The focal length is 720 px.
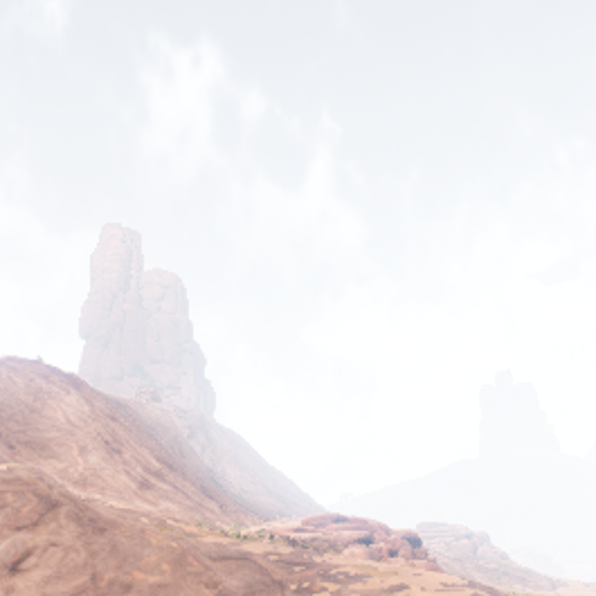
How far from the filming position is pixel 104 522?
26991mm

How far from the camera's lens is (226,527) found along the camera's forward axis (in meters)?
37.4

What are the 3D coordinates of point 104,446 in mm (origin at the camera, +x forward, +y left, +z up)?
(42795, 11331, -9240)

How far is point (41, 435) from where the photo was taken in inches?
1583

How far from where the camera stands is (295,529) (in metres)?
36.8

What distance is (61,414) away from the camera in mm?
43993

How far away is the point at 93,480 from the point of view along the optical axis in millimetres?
37308

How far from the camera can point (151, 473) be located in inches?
1697

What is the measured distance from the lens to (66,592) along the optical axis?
22.8m

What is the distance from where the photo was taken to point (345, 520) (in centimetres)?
4482

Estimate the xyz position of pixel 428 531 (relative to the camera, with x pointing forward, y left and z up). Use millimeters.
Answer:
(75360, -14477, -26340)
